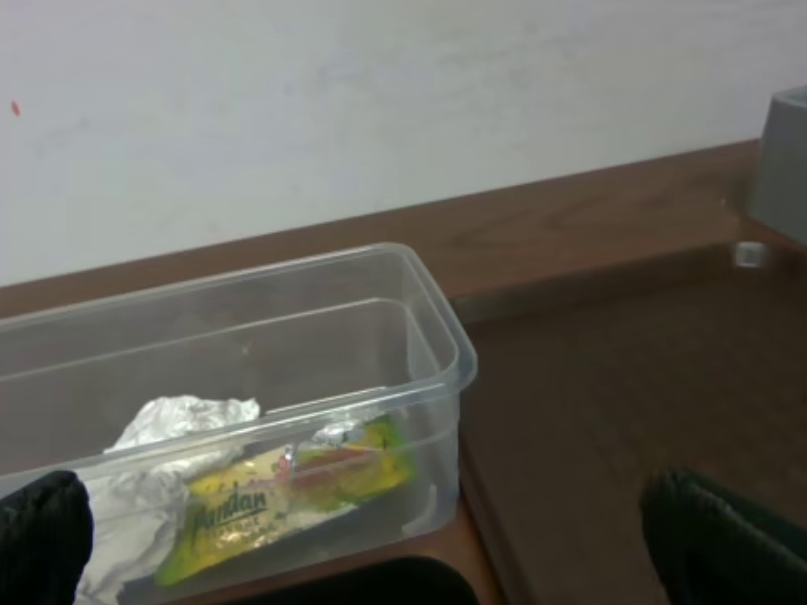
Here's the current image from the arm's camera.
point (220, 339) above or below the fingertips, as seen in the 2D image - above
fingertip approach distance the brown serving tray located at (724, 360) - 23 cm
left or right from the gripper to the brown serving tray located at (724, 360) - right
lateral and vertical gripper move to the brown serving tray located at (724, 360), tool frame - right 22 cm / down 12 cm
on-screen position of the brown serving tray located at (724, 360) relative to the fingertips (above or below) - above
